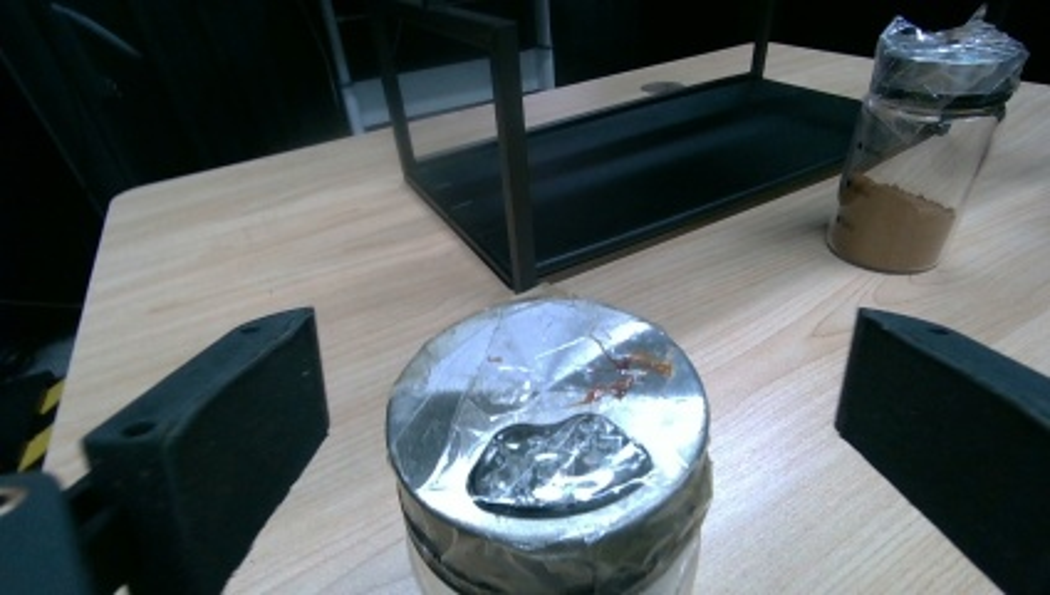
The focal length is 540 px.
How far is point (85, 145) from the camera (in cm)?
114.7
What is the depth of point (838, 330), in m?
0.225
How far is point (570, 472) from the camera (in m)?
0.076
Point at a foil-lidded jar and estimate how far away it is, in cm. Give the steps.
Position in the image: (546, 430)
Edges: (387, 445), (707, 445)
Span in the image = 707 − 387 = 320 px
Physical span ≈ 4.9 cm
Depth = focal length × physical span ÷ span in the image = 540 × 4.9 ÷ 320 = 8.3 cm
